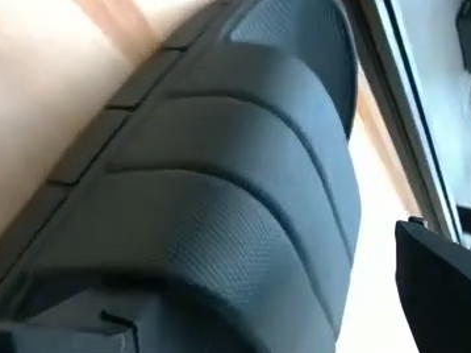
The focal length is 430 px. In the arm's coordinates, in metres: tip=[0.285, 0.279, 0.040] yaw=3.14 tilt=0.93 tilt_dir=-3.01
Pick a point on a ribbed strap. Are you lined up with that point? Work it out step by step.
Ribbed strap: pixel (295, 229)
Spot straight below the gripper: (311, 241)
Error right in the image ≈ -0.010 m
Error up in the image ≈ 0.007 m
Image right, in the arm's axes = (cos(yaw), sin(yaw)) = (cos(3.14), sin(3.14)) = (-1.000, 0.002)
Image up, in the arm's axes = (-sin(yaw), cos(yaw)) = (-0.002, -1.000)
Move = error right × image right + error up × image up = -0.010 × (-1.000, 0.002) + 0.007 × (-0.002, -1.000) = (0.010, -0.007) m
Goal = tip + move = (0.285, 0.279) + (0.010, -0.007) = (0.295, 0.272) m
Length of the move = √(0.010² + (-0.007)²) = 0.012 m
Lined up (within 0.02 m)? 0.012 < 0.02, so yes
